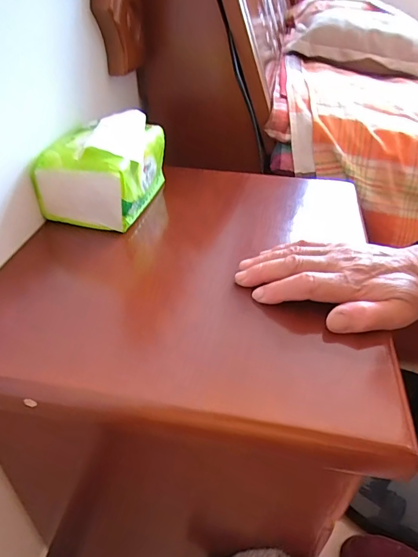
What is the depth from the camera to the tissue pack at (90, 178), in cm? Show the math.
Edges: (30, 170), (163, 170)
Actual size across the line of sight ≈ 14.7 cm
Apparent size = 163 - 30 = 133 px
Focal length ≈ 410 px
Distance = focal length * actual size / apparent size = 410 * 14.7 / 133 = 45.3 cm
